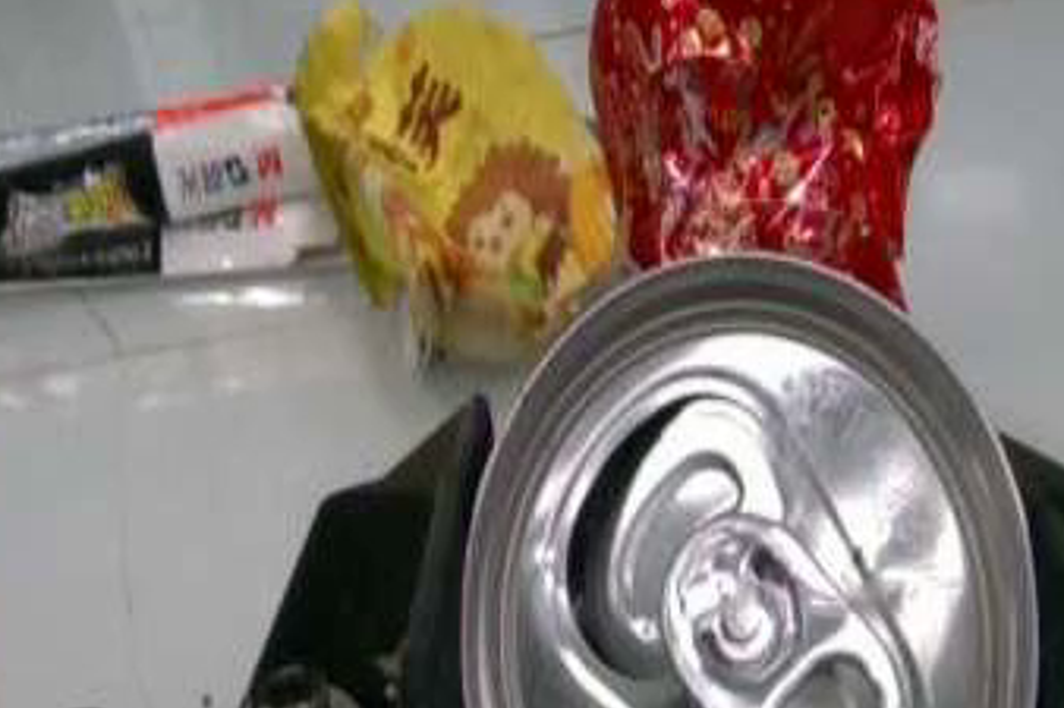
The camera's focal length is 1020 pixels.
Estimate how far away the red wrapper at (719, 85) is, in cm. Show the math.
Actual size ≈ 4.7 cm
Opposite edges: (588, 65), (934, 119)
Size in the image = √((934 − 588)² + (119 − 65)²) = 350 px
Distance = focal length × actual size / size in the image = 1020 × 4.7 / 350 = 13.7 cm
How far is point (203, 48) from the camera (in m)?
0.404
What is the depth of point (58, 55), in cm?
43.0
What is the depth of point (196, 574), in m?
0.190
